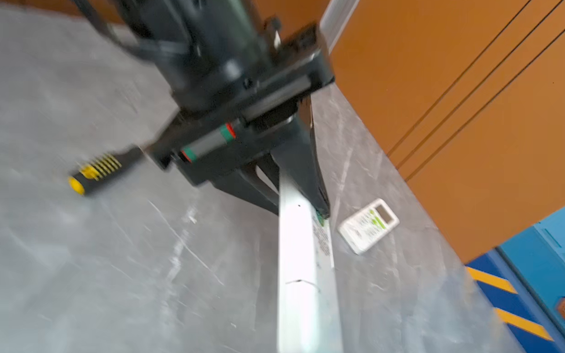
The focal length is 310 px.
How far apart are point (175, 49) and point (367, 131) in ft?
2.262

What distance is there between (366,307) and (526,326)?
0.340m

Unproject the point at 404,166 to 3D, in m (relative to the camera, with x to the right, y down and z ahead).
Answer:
(0.281, -0.021, 0.707)

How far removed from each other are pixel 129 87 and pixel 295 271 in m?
0.462

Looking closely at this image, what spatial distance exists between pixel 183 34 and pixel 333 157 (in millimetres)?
522

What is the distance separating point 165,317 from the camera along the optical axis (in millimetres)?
316

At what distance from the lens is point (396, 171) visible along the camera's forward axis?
0.715 m

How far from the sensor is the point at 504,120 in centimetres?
54.5

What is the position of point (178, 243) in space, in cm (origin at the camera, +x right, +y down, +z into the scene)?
(-12.7, 7.7, 37.4)

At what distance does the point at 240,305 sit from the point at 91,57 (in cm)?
43.3

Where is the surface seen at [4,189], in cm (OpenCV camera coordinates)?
(-29.2, 1.4, 32.9)

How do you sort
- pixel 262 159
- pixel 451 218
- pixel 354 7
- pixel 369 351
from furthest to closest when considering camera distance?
pixel 354 7
pixel 451 218
pixel 369 351
pixel 262 159

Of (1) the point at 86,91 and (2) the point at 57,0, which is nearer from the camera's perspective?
(1) the point at 86,91

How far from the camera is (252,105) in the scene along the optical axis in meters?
0.144

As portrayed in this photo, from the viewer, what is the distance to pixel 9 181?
0.337m

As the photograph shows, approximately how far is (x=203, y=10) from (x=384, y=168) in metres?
0.628

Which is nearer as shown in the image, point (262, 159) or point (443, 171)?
point (262, 159)

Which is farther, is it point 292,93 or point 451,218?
point 451,218

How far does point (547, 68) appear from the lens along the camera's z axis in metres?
0.494

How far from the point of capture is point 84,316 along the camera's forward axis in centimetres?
28.8

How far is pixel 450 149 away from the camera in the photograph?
62.2cm

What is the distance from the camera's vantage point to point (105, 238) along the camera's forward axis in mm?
341

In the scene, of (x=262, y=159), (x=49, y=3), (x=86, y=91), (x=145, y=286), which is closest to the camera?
(x=262, y=159)
